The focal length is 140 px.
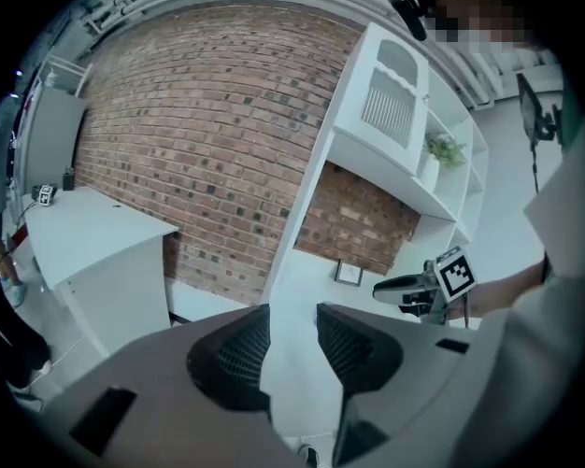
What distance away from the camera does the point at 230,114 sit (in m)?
0.532

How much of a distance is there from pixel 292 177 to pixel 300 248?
14.16 inches

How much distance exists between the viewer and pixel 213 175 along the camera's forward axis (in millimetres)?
608

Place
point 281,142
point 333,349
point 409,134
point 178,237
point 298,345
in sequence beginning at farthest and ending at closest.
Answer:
1. point 178,237
2. point 281,142
3. point 409,134
4. point 298,345
5. point 333,349

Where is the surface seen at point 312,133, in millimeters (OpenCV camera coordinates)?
(96, -487, 590)

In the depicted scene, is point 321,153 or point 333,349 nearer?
point 333,349

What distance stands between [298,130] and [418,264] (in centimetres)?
87.9

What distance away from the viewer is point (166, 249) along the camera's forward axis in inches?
27.00

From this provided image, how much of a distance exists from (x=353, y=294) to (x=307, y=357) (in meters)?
0.429

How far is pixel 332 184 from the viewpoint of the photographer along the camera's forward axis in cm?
66.4

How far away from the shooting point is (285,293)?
45.9 centimetres

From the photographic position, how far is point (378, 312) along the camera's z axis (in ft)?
1.678

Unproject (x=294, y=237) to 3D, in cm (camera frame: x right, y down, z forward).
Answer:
(0.7, 1.1, 39.7)

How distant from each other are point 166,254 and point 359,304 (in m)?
1.081

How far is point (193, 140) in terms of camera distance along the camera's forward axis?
1.800 ft

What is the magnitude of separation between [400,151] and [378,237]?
1.806ft

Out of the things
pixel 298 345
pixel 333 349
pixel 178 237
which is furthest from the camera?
pixel 178 237

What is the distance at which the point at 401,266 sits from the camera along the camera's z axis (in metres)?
0.649

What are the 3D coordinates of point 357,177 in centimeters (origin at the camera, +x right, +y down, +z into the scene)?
(33.5, -29.6, 66.2)

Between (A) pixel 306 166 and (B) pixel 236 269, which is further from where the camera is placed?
(B) pixel 236 269

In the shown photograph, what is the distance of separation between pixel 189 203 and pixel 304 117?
2.366 ft

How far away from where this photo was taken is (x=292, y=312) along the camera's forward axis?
1.260ft

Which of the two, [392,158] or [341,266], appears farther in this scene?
[341,266]
